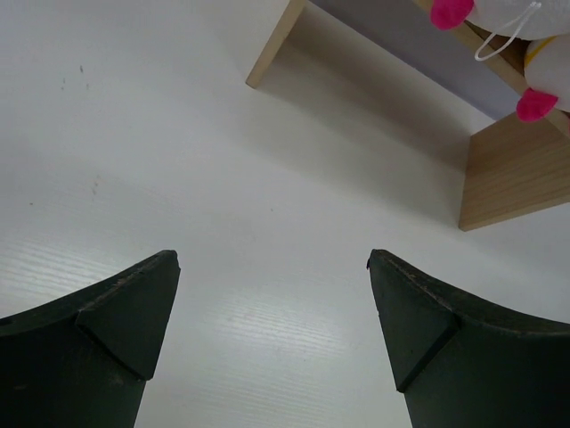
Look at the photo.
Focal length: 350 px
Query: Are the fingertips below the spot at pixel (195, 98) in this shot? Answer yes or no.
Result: Yes
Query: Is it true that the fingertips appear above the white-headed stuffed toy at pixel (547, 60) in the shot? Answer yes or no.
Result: No
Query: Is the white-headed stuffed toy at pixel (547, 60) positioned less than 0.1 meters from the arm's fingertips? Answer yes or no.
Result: No
